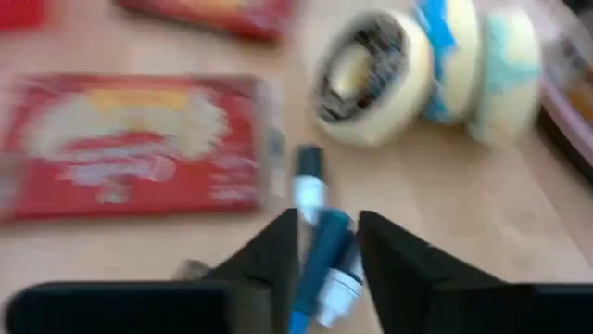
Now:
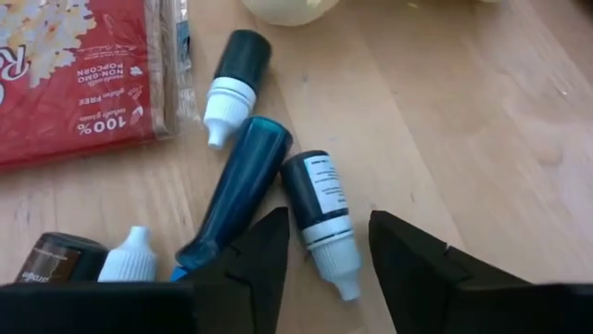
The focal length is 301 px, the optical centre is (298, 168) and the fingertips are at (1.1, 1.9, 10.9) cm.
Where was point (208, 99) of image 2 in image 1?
[296, 188]
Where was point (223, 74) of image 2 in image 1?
[306, 174]
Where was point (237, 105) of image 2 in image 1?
[319, 196]
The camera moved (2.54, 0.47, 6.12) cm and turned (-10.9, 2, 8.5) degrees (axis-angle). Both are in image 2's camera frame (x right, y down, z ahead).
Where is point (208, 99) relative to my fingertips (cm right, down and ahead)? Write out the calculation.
Match in image 1: (296, 188)
Lens distortion: small
Without the rotation = (296, 188) rotated by (10.9, -2, -8.5) degrees = (284, 132)
Disparity in x = 284 - 208 = 76 px
Pixels from centre = 284 - 298 = -14 px
Depth = (focal length * move right - pixels from centre * move ahead) / disparity = (301 * 2.54 - (-14) * 6.12) / 76 = (764.54 - (-85.68)) / 76 = 850.22 / 76 = 11.2 cm
Right of the camera = (x - centre x) * depth / focal length = (208 - 298) * 11.2 / 301 = -3.3 cm
Down from the camera = (y - centre y) * depth / focal length = (99 - 168) * 11.2 / 301 = -2.6 cm
From the fingertips = (right, down, depth) - fingertips = (-3.3, -2.6, 11.2) - (1.1, 1.9, 10.9) = (-4.4, -4.5, 0.3) cm
Between the fingers? no
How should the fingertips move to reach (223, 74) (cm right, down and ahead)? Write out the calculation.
Match in image 1: (306, 174)
Lens distortion: small
Without the rotation = (306, 174) rotated by (10.9, -2, -8.5) degrees = (292, 116)
Disparity in x = 292 - 223 = 69 px
Pixels from centre = 292 - 298 = -6 px
Depth = (focal length * move right - pixels from centre * move ahead) / disparity = (301 * 2.54 - (-6) * 6.12) / 69 = (764.54 - (-36.72)) / 69 = 801.26 / 69 = 11.6 cm
Right of the camera = (x - centre x) * depth / focal length = (223 - 298) * 11.6 / 301 = -2.9 cm
Down from the camera = (y - centre y) * depth / focal length = (74 - 168) * 11.6 / 301 = -3.6 cm
From the fingertips = (right, down, depth) - fingertips = (-2.9, -3.6, 11.6) - (1.1, 1.9, 10.9) = (-4.0, -5.5, 0.7) cm
Between the fingers? no
